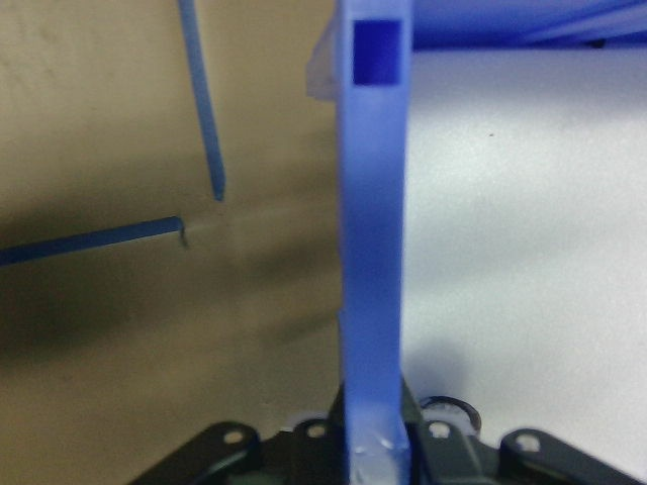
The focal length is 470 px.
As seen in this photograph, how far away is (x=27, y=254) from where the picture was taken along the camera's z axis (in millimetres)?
286

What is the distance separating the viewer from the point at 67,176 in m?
0.285

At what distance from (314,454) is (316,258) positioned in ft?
0.798

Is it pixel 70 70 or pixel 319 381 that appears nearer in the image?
pixel 70 70

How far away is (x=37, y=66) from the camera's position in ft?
0.886

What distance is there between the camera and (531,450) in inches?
4.03

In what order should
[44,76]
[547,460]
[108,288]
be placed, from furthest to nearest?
[108,288], [44,76], [547,460]

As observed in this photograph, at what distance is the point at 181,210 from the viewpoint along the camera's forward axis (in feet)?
1.017

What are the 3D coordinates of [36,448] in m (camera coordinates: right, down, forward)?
(-0.193, 0.136, 0.308)

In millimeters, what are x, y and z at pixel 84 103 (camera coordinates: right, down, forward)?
(-146, -84, 281)

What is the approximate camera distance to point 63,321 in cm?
29.9

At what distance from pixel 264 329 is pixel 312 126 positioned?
15.1cm

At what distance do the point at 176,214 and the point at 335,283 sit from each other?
0.125 meters

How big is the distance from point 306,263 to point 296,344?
0.063 metres

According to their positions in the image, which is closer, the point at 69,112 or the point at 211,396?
the point at 69,112

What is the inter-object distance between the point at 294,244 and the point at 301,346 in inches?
3.13

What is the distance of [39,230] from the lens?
28.6 cm

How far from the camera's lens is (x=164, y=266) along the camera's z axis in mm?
313

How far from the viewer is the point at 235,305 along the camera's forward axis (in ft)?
1.092

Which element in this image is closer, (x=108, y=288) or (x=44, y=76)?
(x=44, y=76)

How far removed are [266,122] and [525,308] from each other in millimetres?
201

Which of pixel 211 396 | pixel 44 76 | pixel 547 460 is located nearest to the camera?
pixel 547 460

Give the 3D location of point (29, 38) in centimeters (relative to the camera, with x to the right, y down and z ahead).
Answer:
(-17.1, -11.7, 26.7)
